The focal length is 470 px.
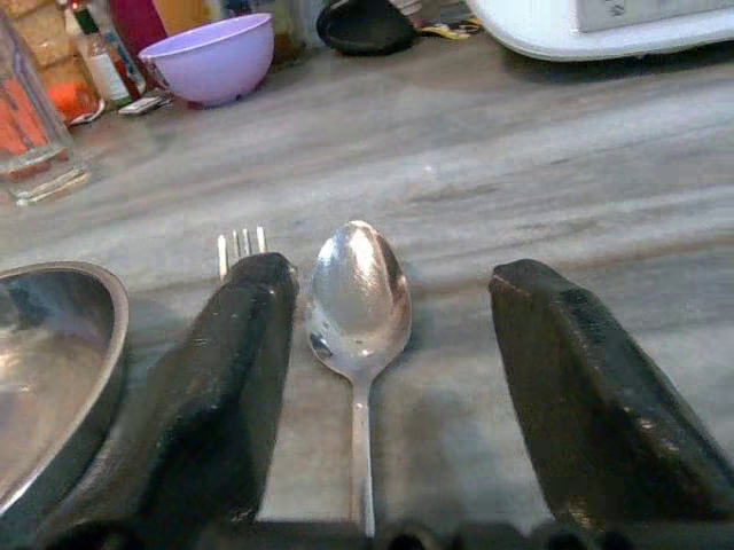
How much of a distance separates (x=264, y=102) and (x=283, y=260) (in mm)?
398

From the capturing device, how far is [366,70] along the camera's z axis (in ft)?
1.519

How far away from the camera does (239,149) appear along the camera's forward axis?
36.6cm

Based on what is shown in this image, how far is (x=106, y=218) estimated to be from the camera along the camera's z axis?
0.318 meters

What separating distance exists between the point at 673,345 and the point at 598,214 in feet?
0.240

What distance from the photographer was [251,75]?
1.534ft

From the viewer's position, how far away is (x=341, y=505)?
4.82 inches

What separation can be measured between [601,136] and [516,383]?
20.0 cm

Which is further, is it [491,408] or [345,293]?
[345,293]

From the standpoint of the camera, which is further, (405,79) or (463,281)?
(405,79)

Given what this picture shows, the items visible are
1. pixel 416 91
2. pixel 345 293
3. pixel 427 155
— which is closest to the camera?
pixel 345 293

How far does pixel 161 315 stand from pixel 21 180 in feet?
0.849

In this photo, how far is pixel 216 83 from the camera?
1.495ft

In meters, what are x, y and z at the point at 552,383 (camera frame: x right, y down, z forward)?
(0.029, 0.018, 0.074)

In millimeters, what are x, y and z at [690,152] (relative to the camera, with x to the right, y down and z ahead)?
(149, -55, 215)

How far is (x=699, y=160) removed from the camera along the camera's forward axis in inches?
8.20

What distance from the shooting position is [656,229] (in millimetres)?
179

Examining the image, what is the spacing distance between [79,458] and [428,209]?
0.557ft

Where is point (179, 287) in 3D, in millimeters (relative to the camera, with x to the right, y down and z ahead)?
(-90, 8, 223)

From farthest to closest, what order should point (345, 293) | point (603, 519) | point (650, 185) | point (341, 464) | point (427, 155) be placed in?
point (427, 155)
point (650, 185)
point (345, 293)
point (341, 464)
point (603, 519)

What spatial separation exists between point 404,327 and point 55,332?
141 mm

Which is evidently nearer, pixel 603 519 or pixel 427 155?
pixel 603 519

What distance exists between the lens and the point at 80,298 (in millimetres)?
186
